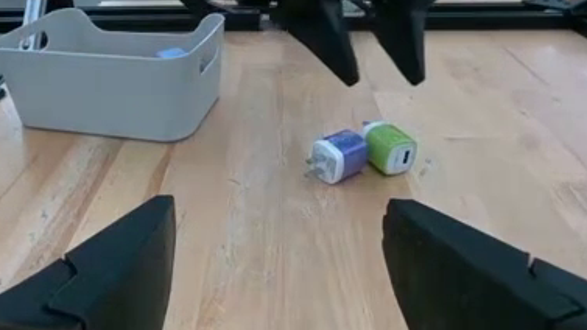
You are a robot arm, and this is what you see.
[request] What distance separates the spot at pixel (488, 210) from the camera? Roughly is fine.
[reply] About 38 cm
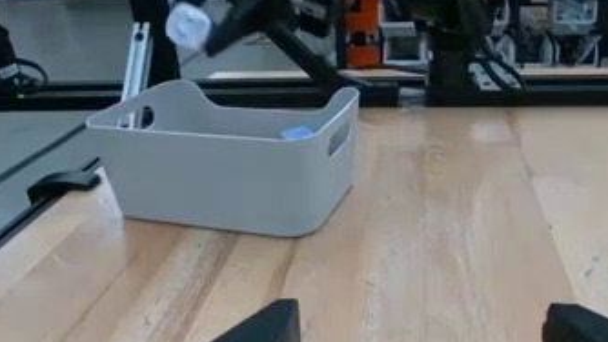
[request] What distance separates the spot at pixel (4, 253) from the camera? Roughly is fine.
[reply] About 47 cm
